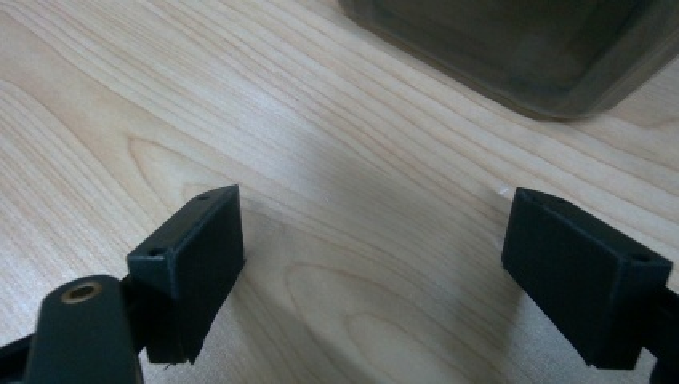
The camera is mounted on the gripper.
How far is the spot at pixel (439, 287) from where the picture was taken, in cm? Leave out the unit.
Answer: 9.8
How far into the scene is the spot at pixel (615, 327), counting from the camera, in cm? Leave out the unit.
Answer: 6.1
Please tell me the depth of the spot at pixel (599, 344) as seen from the camera. (Unit: cm) Leave out the unit.
Answer: 6.3
